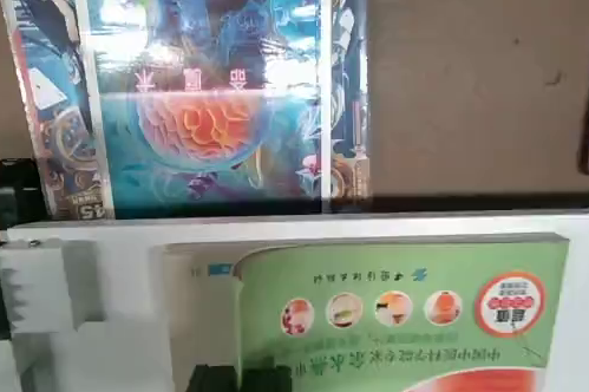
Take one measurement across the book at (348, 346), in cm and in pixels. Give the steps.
Real span ≈ 17.1 cm
Edge pixels: (170, 315), (542, 381)
Span in pixels = √((542 - 170)² + (381 - 315)²) = 378 px
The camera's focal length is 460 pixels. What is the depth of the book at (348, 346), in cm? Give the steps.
Depth = focal length × real span / span in pixels = 460 × 17.1 / 378 = 20.8 cm
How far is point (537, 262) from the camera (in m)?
0.189
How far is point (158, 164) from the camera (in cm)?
26.8
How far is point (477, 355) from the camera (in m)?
0.206
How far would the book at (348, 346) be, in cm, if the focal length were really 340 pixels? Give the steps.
Depth = focal length × real span / span in pixels = 340 × 17.1 / 378 = 15.4 cm
